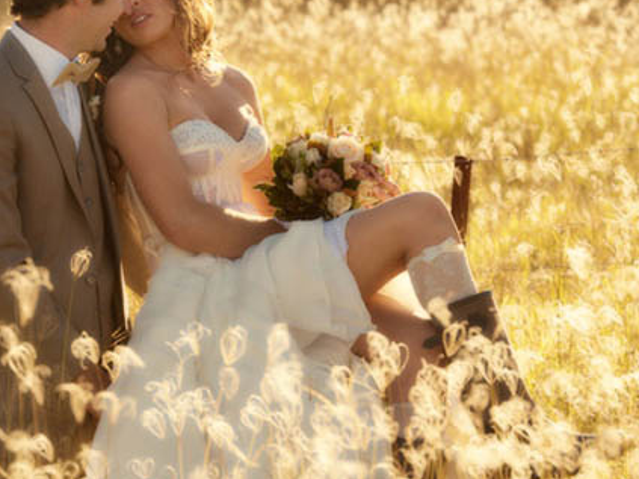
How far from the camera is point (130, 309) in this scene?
34.1ft

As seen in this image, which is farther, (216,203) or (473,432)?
(216,203)

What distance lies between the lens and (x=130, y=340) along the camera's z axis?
7.16 meters

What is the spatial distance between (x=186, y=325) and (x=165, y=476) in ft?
2.07

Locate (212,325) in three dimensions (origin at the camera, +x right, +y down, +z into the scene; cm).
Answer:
(-32, 25, 721)

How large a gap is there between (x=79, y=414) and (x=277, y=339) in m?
1.11

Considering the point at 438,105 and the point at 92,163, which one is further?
the point at 438,105

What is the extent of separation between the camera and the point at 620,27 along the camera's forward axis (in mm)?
20311

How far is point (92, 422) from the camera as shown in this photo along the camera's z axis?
23.0 ft

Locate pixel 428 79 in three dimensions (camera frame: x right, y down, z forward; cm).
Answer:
(91, -135, 2048)

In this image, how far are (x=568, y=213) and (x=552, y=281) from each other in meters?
1.96

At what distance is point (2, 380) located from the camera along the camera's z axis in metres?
6.66

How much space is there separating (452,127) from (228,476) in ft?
36.6

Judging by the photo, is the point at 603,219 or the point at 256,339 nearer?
the point at 256,339

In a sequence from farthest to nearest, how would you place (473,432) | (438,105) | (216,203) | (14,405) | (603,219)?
(438,105) > (603,219) > (216,203) > (14,405) > (473,432)

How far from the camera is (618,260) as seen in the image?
9889 millimetres

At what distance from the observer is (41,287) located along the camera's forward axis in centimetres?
655

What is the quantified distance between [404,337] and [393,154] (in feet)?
18.5

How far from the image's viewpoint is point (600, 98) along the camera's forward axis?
1730 cm

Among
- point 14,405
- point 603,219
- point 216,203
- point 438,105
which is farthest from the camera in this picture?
point 438,105

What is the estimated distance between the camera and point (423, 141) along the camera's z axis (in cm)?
1639

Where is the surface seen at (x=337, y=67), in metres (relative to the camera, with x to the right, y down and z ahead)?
(0.16, -1.52, 21.55)

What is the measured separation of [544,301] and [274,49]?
41.7 ft
